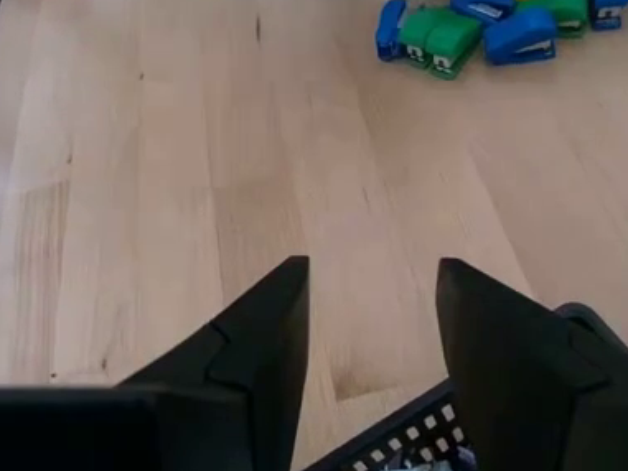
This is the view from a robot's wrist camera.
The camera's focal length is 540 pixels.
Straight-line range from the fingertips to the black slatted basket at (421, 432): 9.1 cm.
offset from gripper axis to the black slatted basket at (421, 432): 2.0 cm right; 7.9 cm down.
